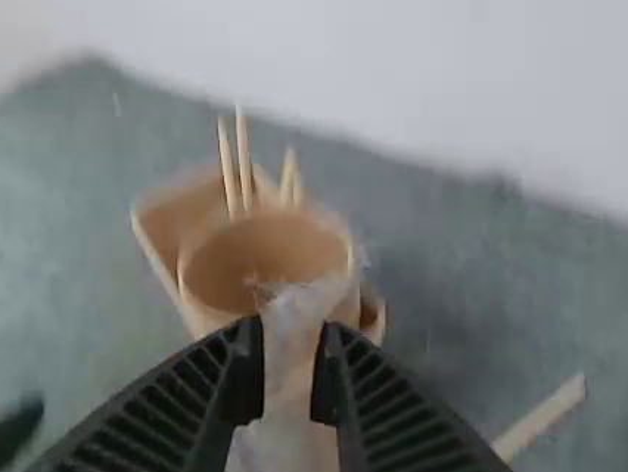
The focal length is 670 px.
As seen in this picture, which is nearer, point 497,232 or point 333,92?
point 497,232

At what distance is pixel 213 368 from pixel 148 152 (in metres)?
0.543

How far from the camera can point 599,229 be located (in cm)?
50.4

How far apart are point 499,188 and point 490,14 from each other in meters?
0.141

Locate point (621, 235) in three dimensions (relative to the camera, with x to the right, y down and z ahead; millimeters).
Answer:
(224, -1, 498)

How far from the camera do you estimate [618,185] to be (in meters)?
0.535

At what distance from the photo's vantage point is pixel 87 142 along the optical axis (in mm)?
651

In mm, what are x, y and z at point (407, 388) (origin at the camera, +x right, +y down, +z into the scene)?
(14, 23, 104)

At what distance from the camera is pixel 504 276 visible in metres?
0.494

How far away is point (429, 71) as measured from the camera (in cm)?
53.8

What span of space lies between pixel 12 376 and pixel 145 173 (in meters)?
0.208

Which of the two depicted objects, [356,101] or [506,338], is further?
[356,101]

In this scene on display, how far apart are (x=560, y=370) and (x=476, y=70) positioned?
0.751 ft

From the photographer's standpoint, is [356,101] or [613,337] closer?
[613,337]

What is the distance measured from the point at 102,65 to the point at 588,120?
0.505 meters

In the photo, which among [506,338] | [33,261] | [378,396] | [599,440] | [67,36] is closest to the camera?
[378,396]

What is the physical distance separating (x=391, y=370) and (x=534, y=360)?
37.6 cm

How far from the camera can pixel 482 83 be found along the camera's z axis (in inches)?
20.59

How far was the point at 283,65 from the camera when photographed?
2.023ft

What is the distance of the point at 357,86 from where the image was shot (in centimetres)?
59.0

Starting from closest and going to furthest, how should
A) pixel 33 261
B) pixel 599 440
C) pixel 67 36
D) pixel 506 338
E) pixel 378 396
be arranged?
pixel 378 396
pixel 599 440
pixel 506 338
pixel 33 261
pixel 67 36

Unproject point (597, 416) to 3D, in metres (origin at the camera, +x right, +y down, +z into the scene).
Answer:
(0.171, 0.108, 0.416)

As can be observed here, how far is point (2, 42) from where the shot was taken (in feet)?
2.693
